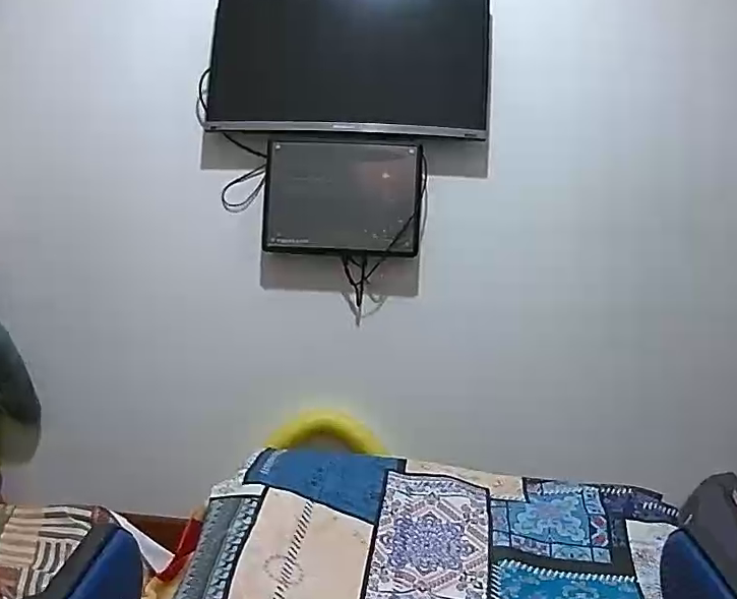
In this image, the depth of the point at <211, 43> is roughly 1.61 m.
From the lens, the point at <375, 202> is about 1.56 m away.
Ranking the point at <393, 561> and the point at <104, 215> by depth, the farther comes out as the point at <104, 215>.
Looking through the camera, the point at <647, 232> is about 1.63 m away.
In this image, the depth of the point at <646, 466> is roughly 1.67 m.
The estimated depth of the point at <355, 342> from the camera is 1.66 m.
